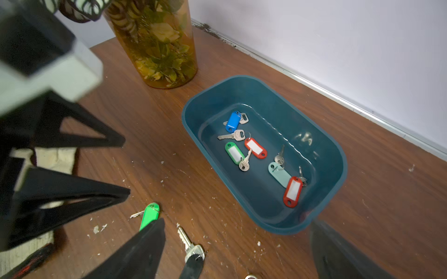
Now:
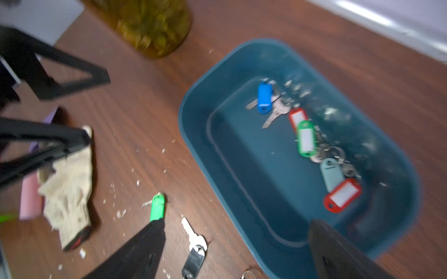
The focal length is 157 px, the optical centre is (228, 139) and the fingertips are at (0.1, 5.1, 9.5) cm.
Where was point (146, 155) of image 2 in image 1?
[143, 166]
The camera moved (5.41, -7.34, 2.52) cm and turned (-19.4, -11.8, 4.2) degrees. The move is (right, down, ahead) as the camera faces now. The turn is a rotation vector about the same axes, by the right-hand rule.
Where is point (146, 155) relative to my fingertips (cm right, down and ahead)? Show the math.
Same point in image 1: (143, 166)
Lens distortion: small
Corrected for the turn = (143, 166) rotated by (19.4, 11.8, -4.2) degrees = (182, 117)
Parallax in y = 117 − 155 = -38 px
Pixels from centre = 117 − 139 = -22 px
Depth = (focal length × move down − pixels from centre × move ahead) ÷ parallax = (157 × (-7.34) − (-22) × 2.52) ÷ (-38) = (-1152.38 − (-55.44)) ÷ (-38) = -1096.94 ÷ (-38) = 28.9 cm
Right of the camera ≈ -15.2 cm
Down from the camera ≈ 2.7 cm
From the fingertips = (right, down, depth) − fingertips = (-15.2, 2.7, 28.9) − (0.1, 5.1, 9.5) = (-15.3, -2.4, 19.4) cm
Between the fingers? no
